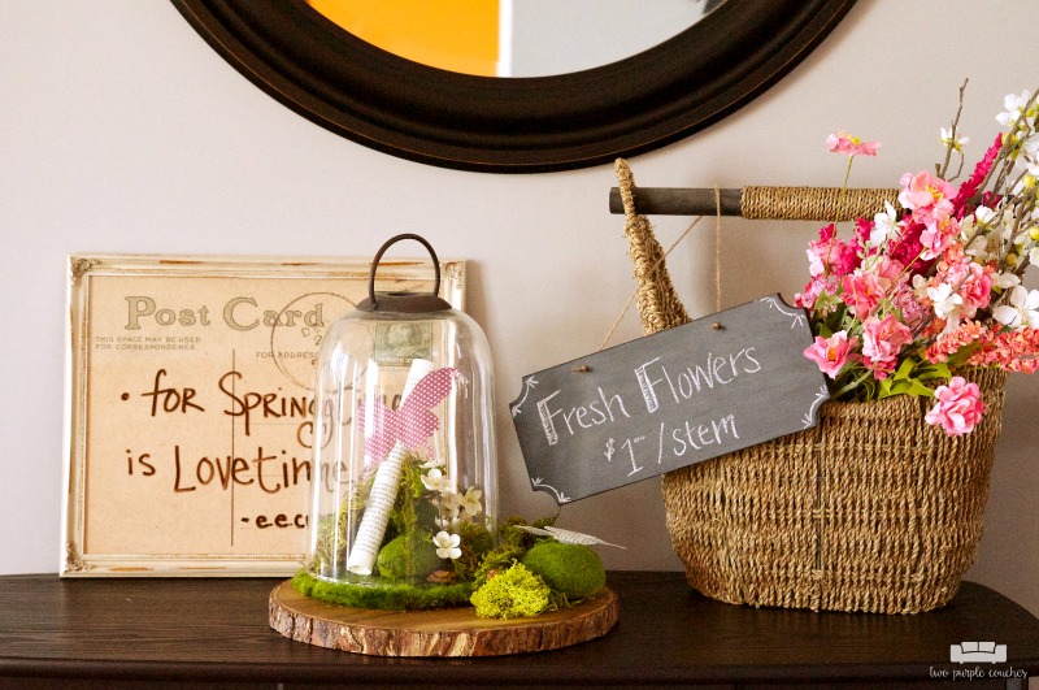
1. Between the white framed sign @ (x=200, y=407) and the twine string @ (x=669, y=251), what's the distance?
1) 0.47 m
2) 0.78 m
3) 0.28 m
1)
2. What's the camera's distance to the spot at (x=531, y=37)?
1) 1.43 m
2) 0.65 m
1)
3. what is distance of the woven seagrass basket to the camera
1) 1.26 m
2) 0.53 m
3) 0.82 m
1)
